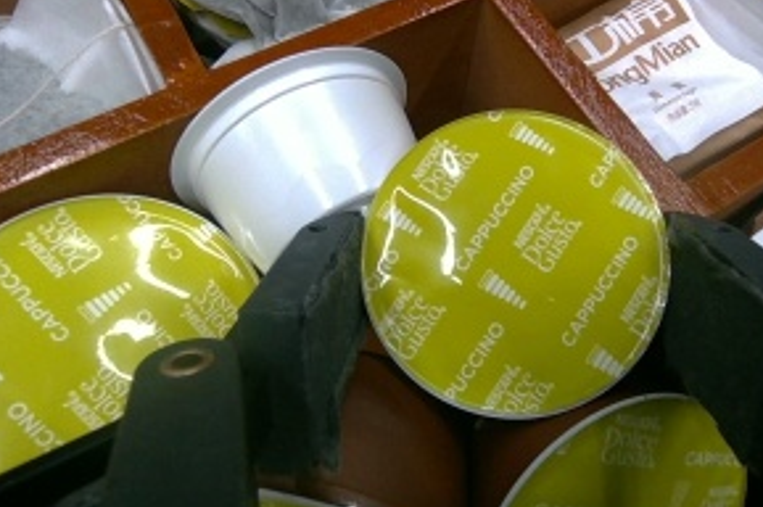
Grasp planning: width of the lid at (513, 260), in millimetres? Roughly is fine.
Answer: I'd estimate 44 mm.
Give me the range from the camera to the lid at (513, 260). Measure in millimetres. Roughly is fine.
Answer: I'd say 83 mm.
